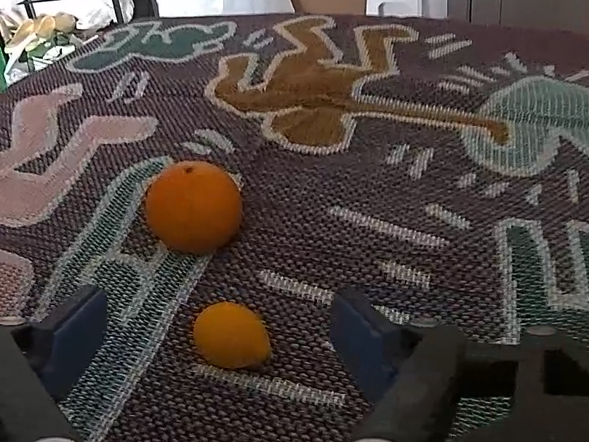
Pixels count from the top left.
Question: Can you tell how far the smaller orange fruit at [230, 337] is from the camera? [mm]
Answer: 178

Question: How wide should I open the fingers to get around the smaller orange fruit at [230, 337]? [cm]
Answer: 2.5

